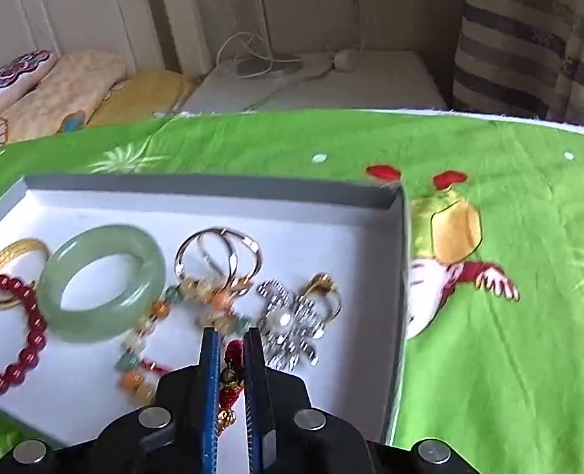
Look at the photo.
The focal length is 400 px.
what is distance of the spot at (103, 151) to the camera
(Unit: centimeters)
34.0 cm

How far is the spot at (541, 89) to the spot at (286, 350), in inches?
25.9 in

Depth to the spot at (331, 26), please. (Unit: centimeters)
88.4 cm

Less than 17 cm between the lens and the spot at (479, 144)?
No

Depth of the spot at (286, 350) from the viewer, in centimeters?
16.9 cm

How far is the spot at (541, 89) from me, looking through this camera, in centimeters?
55.6 cm

